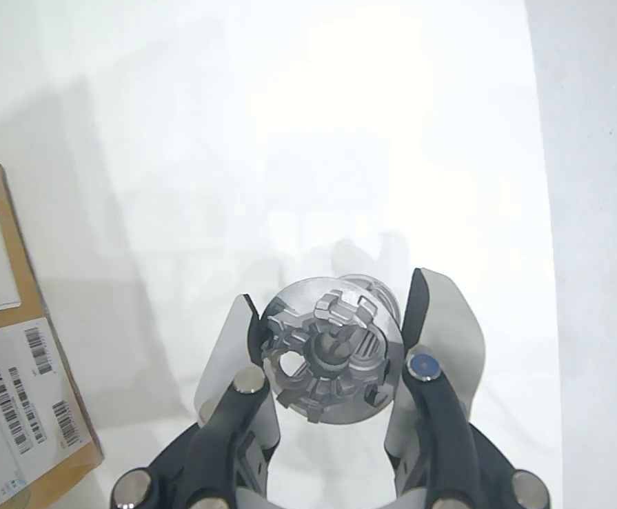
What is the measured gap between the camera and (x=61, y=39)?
23.2 centimetres

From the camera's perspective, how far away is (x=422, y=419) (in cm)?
7.1

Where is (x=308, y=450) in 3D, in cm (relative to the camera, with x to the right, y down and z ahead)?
(-0.1, 13.0, 21.4)

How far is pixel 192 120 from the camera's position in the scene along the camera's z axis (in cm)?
21.4

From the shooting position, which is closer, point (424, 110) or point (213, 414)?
point (213, 414)

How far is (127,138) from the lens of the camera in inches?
8.91

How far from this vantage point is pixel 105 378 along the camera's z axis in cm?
25.0

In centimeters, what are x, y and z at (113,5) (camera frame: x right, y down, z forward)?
(-12.3, -15.6, 22.0)

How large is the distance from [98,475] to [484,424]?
0.288 meters

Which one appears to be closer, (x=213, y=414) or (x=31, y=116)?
(x=213, y=414)

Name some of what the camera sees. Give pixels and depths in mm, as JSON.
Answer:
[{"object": "toothed metal hub", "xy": [327, 359], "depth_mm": 112}, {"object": "table", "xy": [327, 123], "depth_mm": 193}]

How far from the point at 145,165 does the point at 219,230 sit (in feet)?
0.209

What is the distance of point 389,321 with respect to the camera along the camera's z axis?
10.7 cm

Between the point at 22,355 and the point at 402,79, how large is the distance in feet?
0.920

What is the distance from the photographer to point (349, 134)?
0.190m

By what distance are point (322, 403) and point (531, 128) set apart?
172 millimetres

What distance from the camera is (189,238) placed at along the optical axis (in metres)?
0.222

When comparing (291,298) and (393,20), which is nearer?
(291,298)
